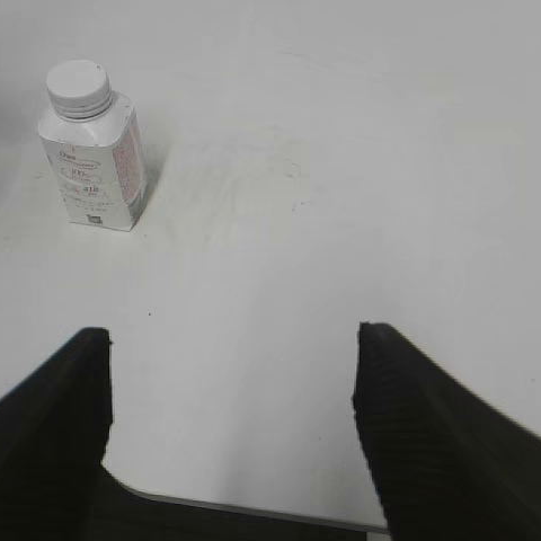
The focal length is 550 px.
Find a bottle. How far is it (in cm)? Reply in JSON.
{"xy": [97, 152], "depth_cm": 36.8}
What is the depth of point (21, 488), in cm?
7.4
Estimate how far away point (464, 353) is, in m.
0.37
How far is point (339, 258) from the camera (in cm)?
41.9
